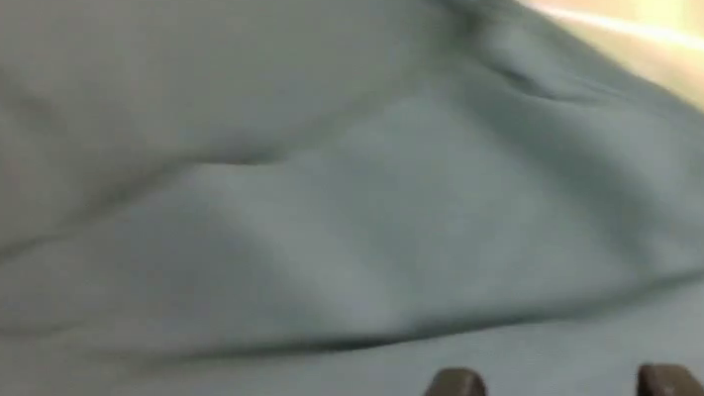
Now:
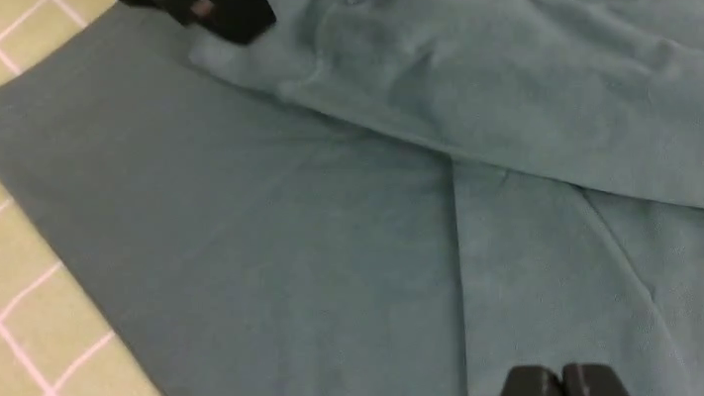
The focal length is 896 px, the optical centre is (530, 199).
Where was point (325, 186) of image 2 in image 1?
out of view
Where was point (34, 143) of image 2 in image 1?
out of view
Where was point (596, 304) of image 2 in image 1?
out of view
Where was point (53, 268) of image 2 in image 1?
out of view
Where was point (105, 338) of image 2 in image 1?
out of view
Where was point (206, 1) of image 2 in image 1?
out of view
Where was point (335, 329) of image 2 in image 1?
out of view
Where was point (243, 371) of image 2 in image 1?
out of view
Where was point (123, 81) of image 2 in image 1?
out of view
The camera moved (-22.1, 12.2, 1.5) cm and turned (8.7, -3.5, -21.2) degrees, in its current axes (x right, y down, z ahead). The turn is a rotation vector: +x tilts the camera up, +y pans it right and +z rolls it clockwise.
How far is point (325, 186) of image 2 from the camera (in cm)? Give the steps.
In image 1: out of view, so can't triangulate
Depth by eye ≈ 41.0 cm
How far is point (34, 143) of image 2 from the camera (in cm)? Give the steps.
In image 1: out of view, so can't triangulate
Depth by eye ≈ 46.5 cm
